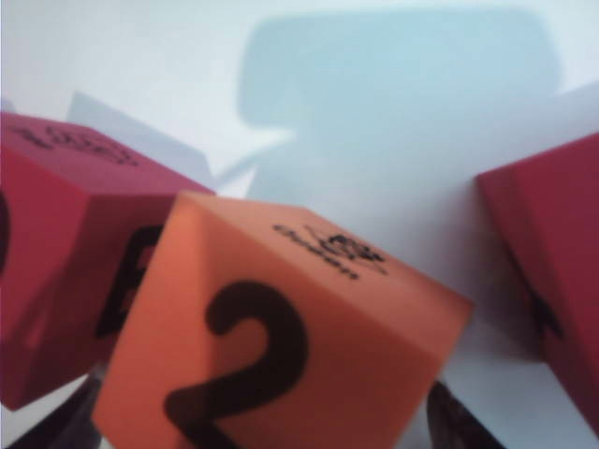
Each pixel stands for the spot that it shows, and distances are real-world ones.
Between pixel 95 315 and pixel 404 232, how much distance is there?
0.259 feet

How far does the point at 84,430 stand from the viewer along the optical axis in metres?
0.08

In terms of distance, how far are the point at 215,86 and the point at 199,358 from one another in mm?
84

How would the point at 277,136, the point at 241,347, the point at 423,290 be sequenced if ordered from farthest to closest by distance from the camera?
the point at 277,136 → the point at 423,290 → the point at 241,347

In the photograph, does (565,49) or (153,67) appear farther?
(153,67)

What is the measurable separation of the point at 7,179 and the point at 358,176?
81 millimetres

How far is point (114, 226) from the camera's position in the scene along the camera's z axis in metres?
0.09

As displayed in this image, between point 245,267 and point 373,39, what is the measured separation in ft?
0.25

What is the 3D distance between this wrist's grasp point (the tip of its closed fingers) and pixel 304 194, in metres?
0.05

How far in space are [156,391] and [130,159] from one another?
7.1cm

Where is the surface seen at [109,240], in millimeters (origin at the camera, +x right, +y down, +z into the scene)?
(-42, 4, 93)

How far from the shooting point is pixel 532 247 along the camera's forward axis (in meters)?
0.07

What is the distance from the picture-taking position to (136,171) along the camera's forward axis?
112 mm

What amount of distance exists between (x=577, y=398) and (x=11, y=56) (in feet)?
0.61

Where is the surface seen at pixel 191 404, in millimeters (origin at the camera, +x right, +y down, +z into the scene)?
(-19, 30, 72)

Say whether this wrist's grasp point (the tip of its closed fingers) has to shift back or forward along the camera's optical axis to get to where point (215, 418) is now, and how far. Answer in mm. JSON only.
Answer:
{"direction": "back", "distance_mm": 25}

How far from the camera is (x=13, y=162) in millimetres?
85

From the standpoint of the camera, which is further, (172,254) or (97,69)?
(97,69)

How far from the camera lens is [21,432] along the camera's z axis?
157 mm

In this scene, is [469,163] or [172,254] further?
[469,163]

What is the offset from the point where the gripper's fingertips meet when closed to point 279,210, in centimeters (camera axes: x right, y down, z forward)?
(0.3, -4.0, 0.5)

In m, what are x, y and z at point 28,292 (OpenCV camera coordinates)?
(-0.056, 0.014, 0.087)

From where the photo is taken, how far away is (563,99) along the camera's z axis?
0.333ft

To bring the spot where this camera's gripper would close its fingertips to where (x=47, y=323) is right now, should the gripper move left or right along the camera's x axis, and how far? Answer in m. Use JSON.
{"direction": "left", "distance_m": 0.044}

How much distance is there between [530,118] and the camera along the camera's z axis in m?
0.10

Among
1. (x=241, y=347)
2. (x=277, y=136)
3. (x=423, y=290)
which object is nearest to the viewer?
(x=241, y=347)

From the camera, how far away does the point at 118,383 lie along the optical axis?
76 mm
